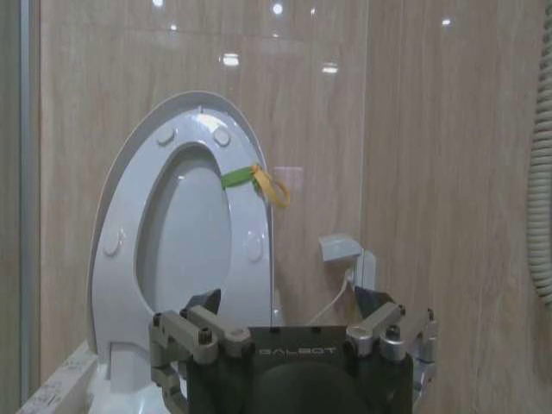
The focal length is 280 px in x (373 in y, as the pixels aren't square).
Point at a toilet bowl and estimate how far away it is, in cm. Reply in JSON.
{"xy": [177, 236], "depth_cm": 64.6}
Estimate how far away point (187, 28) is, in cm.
89.2
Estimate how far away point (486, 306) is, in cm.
37.9
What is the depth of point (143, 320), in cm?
55.1
